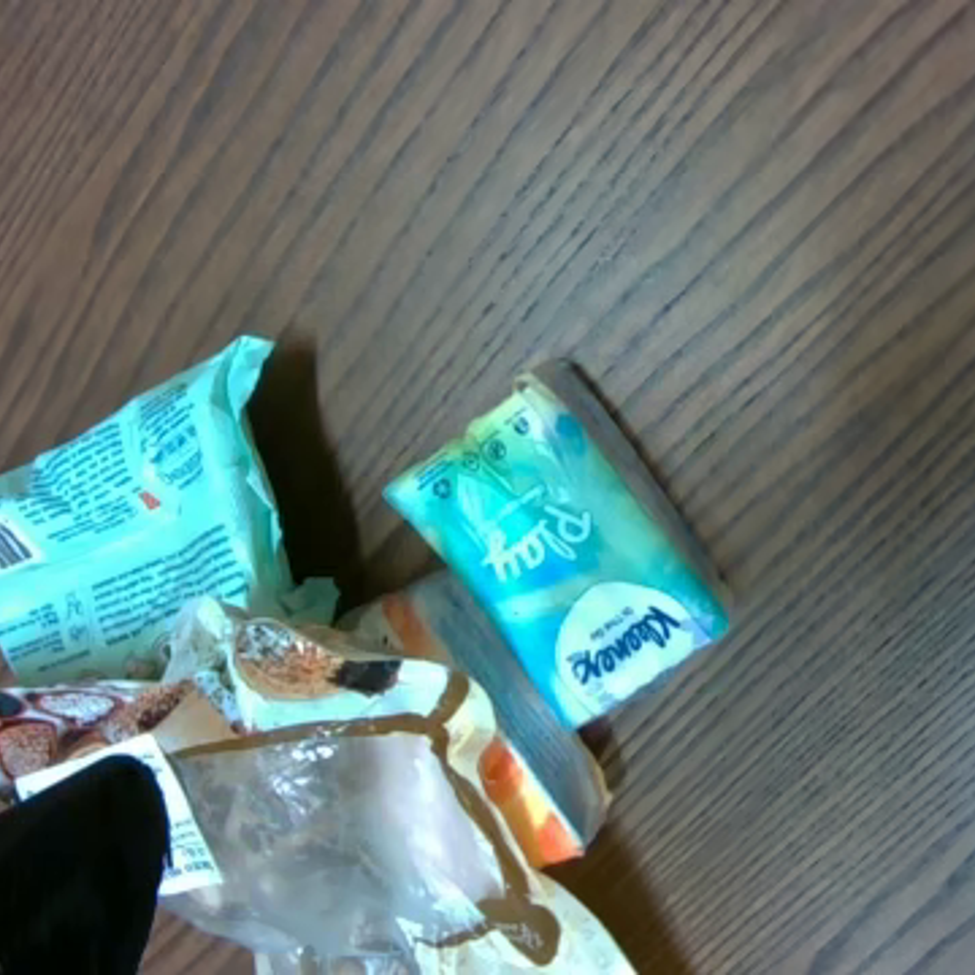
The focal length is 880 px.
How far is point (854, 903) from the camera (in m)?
0.230
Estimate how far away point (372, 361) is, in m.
0.230
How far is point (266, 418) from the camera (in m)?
0.239
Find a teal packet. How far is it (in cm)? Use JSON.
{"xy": [534, 502], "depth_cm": 19.6}
